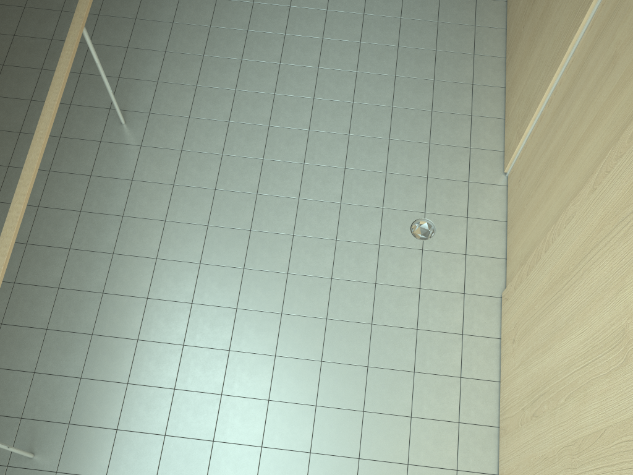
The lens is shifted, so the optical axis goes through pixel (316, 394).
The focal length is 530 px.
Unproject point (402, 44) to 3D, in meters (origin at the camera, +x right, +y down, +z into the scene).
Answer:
(0.73, -2.98, 4.47)

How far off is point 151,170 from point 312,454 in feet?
8.35

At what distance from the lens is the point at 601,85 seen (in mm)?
2671

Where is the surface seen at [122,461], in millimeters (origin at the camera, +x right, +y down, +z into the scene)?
(-1267, 436, 3423)

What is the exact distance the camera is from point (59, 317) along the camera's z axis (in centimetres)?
370

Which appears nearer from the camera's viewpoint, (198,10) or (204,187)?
(204,187)

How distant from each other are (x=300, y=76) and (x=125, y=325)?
2.55 metres

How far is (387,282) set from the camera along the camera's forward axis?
12.5ft

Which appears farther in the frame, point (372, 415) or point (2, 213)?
point (2, 213)

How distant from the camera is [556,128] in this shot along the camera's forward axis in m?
3.21

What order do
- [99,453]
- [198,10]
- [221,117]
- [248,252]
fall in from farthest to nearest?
1. [198,10]
2. [221,117]
3. [248,252]
4. [99,453]

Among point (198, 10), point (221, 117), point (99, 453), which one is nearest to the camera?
point (99, 453)

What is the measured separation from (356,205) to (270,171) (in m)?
0.73

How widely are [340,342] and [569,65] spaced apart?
215cm

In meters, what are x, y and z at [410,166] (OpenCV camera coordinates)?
(0.74, -1.79, 4.12)

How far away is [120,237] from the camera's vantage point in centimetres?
389

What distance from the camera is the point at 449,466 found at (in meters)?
3.45

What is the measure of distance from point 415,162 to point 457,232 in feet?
2.24

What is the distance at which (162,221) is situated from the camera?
3.94m

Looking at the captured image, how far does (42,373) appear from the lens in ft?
11.8

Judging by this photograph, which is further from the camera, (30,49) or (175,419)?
(30,49)

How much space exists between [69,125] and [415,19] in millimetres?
3059

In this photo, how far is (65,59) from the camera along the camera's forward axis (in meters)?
3.27
